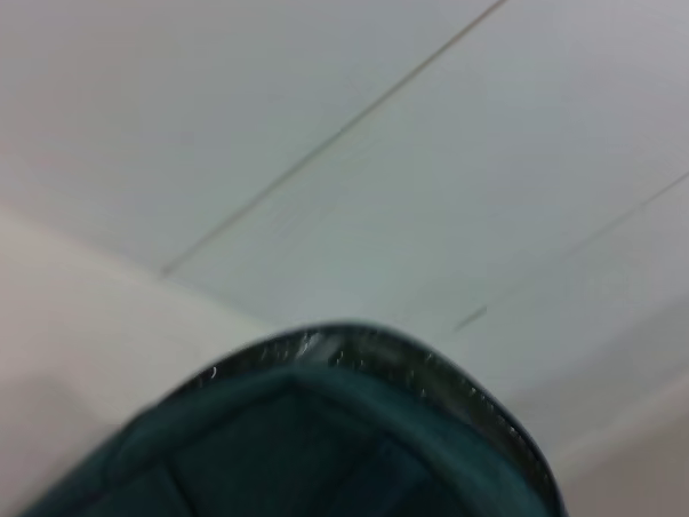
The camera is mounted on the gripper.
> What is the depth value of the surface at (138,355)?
From the viewpoint of this photo, the surface at (138,355) is 44.8 centimeters away.
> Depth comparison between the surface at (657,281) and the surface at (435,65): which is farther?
Of the surface at (657,281) and the surface at (435,65), the one farther from the camera is the surface at (657,281).
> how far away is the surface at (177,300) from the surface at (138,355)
The direct distance between the surface at (138,355) and the surface at (177,300) works out to 10.1 centimeters.
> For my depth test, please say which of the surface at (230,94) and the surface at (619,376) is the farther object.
Comparing the surface at (619,376) and the surface at (230,94), the more distant object is the surface at (619,376).
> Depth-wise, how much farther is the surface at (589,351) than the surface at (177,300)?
Relative to the surface at (177,300), the surface at (589,351) is further back by 46.5 centimeters.
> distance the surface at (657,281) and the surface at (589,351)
From the surface at (657,281) to the surface at (589,351) it is 16.3 centimeters.
